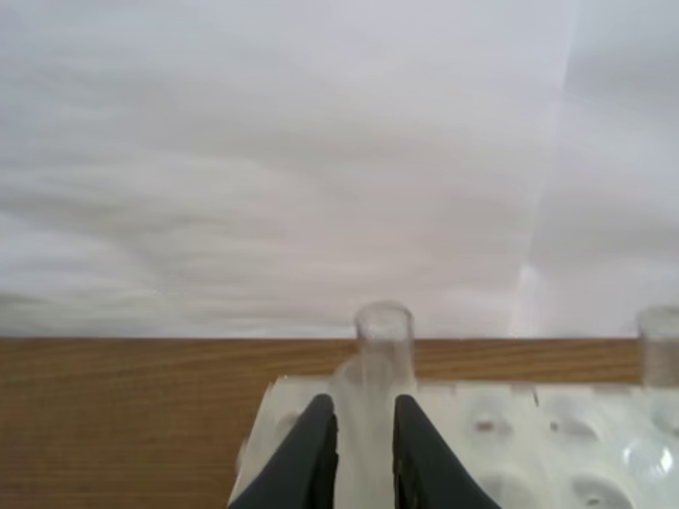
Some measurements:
Query: Give me the depth of the spot at (116, 78). I need it in millimeters.
Result: 242 millimetres.
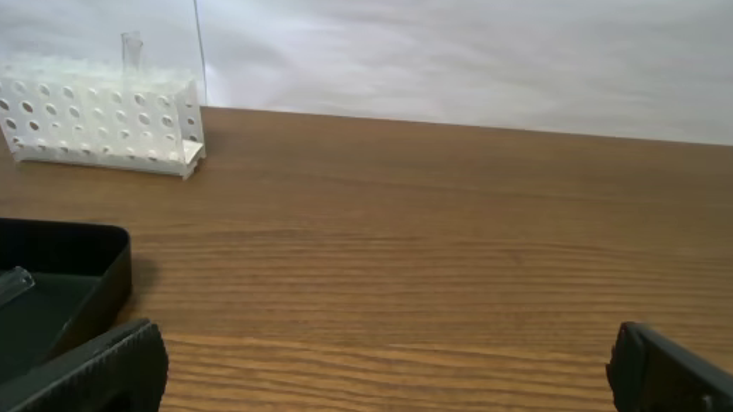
Query: Give me the depth of the spot at (504, 116). I need it in millimeters.
Result: 633 millimetres.
